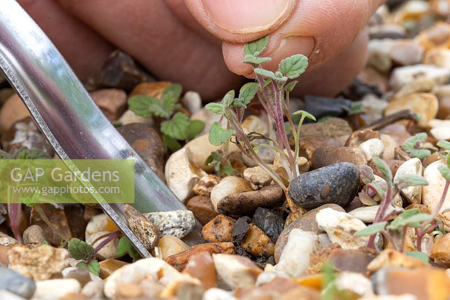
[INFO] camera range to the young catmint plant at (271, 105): 0.155m
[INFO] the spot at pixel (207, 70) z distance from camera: 0.212m
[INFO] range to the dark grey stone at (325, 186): 0.146m
